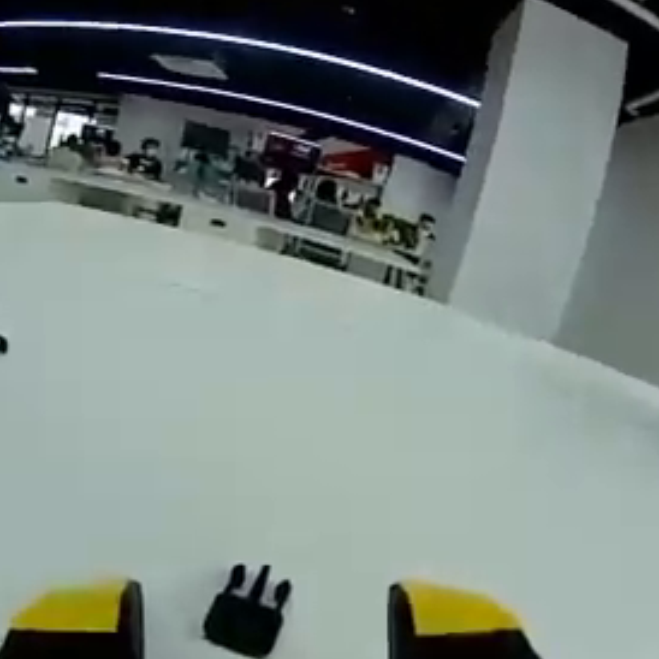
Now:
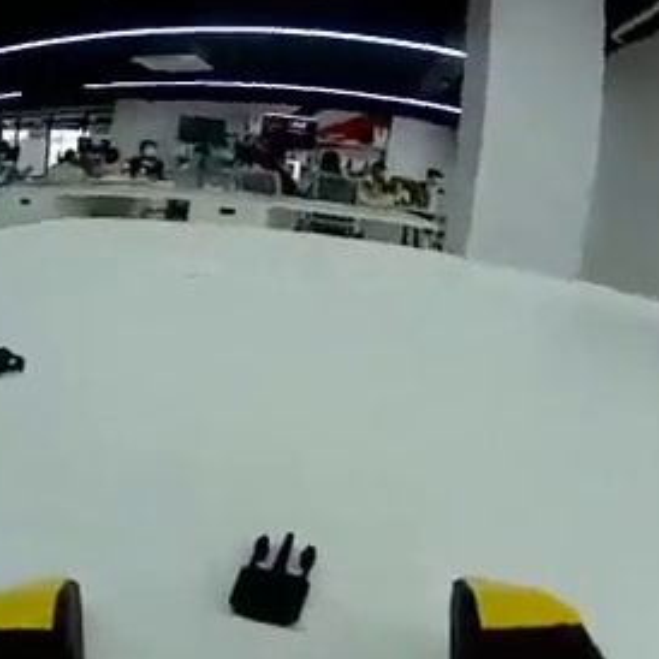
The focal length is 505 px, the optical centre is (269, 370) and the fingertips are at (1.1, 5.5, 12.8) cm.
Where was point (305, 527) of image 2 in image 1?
[279, 561]
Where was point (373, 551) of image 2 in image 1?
[343, 589]
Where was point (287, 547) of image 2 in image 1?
[263, 578]
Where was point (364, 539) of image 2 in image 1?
[330, 573]
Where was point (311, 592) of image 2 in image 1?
[284, 626]
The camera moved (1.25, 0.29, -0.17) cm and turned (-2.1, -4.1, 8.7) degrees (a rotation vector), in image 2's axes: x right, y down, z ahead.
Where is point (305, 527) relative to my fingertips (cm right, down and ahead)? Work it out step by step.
Same point in image 1: (279, 561)
Lens distortion: small
Without the rotation = (279, 561) rotated by (2.1, 4.1, -8.7) degrees = (342, 535)
Disparity in x = 342 − 305 = 37 px
Pixels from centre = 342 − 269 = 73 px
Depth = (focal length × move right − pixels from centre × move ahead) ÷ disparity = (505 × 1.25 − 73 × (-0.17)) ÷ 37 = (631.25 − (-12.41)) ÷ 37 = 643.66 ÷ 37 = 17.4 cm
Right of the camera ≈ 1.3 cm
Down from the camera ≈ 5.6 cm
Offset = (right, down, depth) − fingertips = (1.3, 5.6, 17.4) − (1.1, 5.5, 12.8) = (0.2, 0.1, 4.6) cm
Between the fingers? no
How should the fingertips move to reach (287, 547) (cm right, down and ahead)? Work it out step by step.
Same point in image 1: (263, 578)
Lens distortion: small
Without the rotation = (263, 578) rotated by (2.1, 4.1, -8.7) degrees = (329, 553)
Disparity in x = 329 − 287 = 42 px
Pixels from centre = 329 − 269 = 60 px
Depth = (focal length × move right − pixels from centre × move ahead) ÷ disparity = (505 × 1.25 − 60 × (-0.17)) ÷ 42 = (631.25 − (-10.2)) ÷ 42 = 641.45 ÷ 42 = 15.3 cm
Right of the camera ≈ 0.6 cm
Down from the camera ≈ 5.6 cm
Offset = (right, down, depth) − fingertips = (0.6, 5.6, 15.3) − (1.1, 5.5, 12.8) = (-0.5, 0.1, 2.5) cm
Between the fingers? no
